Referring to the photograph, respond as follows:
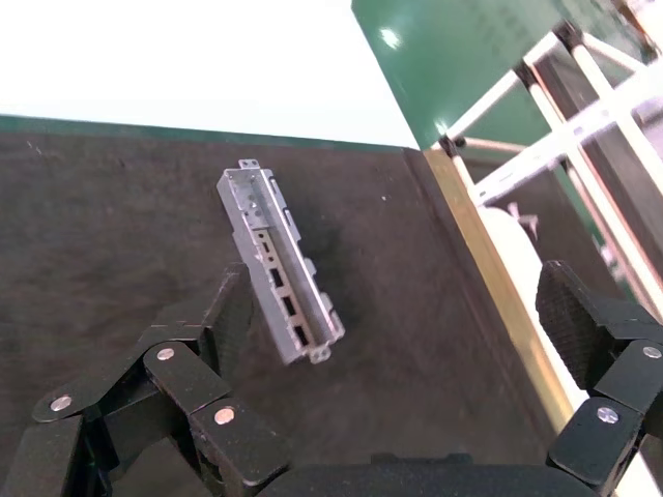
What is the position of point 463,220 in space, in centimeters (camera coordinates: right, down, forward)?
(13.5, -2.9, 45.1)

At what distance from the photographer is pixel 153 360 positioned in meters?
0.106

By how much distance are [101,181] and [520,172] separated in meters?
0.490

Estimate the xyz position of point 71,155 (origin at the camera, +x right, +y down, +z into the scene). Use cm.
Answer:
(-14.6, -5.2, 26.7)

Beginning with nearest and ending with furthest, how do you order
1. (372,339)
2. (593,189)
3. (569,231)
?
(372,339) < (593,189) < (569,231)

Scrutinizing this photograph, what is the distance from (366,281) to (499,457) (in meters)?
0.183

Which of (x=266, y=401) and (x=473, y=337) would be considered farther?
(x=473, y=337)

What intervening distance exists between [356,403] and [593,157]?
90.9 cm

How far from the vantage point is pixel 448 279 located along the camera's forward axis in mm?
404

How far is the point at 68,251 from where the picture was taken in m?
0.249

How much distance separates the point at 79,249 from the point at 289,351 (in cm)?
13.2

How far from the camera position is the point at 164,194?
0.949 ft

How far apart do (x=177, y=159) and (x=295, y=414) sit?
180 mm

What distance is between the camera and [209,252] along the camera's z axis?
29.2cm

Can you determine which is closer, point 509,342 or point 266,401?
point 266,401

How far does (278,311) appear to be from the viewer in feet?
0.959

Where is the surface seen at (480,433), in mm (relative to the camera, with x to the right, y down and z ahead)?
(121, 150, 354)

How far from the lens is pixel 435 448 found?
1.064 ft

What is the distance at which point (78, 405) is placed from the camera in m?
0.094

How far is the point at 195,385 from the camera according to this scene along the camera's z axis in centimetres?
9.7

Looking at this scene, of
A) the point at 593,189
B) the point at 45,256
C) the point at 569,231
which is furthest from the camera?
the point at 569,231

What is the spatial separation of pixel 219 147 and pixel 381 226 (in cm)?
14.6

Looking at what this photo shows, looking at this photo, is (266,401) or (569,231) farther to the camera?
(569,231)
